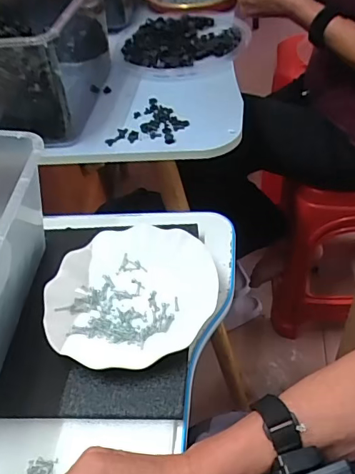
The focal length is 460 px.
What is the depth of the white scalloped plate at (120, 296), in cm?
50.9
